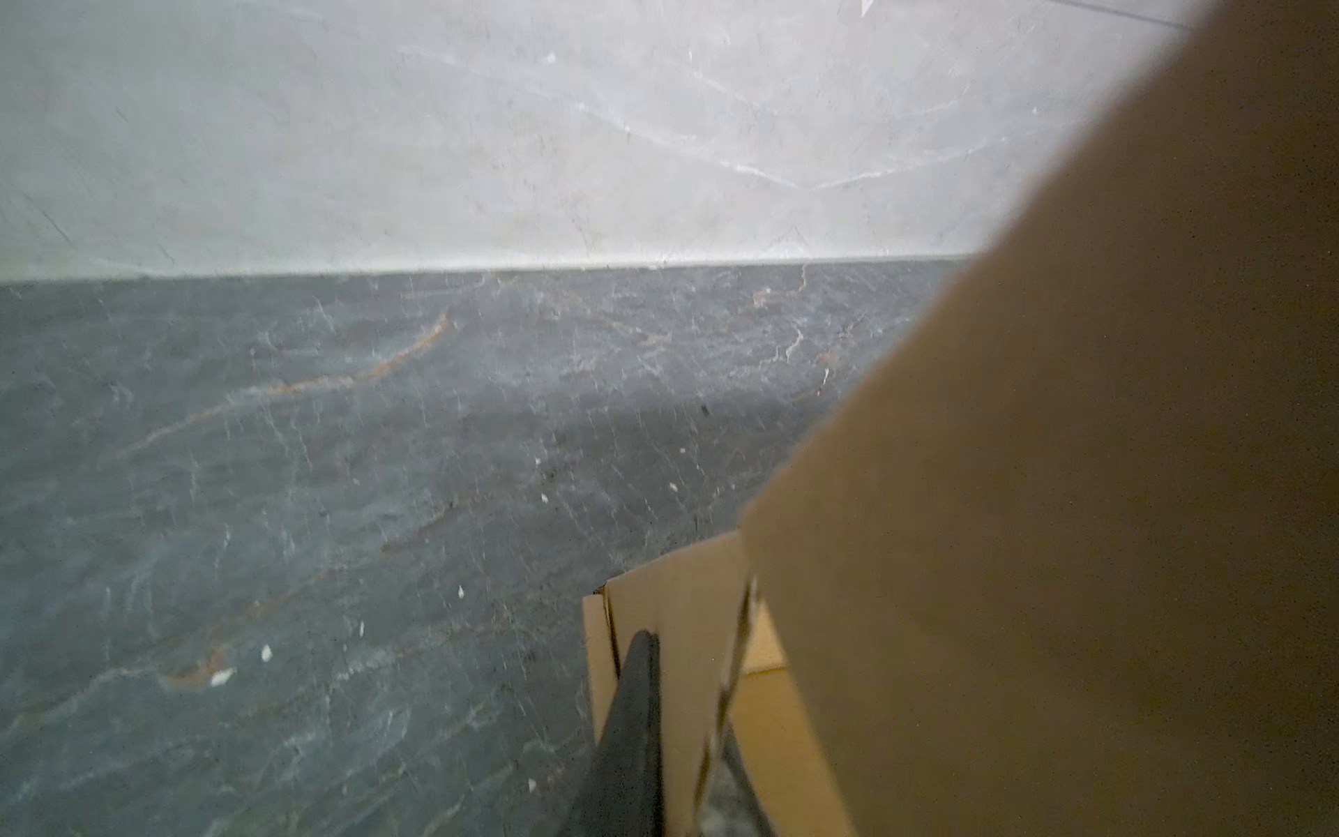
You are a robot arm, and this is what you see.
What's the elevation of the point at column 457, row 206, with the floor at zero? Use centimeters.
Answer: 3.4
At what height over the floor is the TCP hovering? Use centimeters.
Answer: 12.2
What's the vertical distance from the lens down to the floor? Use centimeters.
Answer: 22.3
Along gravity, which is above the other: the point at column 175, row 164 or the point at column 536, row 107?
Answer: point at column 536, row 107
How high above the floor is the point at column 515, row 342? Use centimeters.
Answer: 0.0
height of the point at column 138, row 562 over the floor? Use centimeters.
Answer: 0.0
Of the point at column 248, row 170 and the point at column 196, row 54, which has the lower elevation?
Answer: point at column 248, row 170
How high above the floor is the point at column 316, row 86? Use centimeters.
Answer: 10.9
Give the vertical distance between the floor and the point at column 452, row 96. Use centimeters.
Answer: 10.9
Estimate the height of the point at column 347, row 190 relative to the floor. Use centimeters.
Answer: 4.4
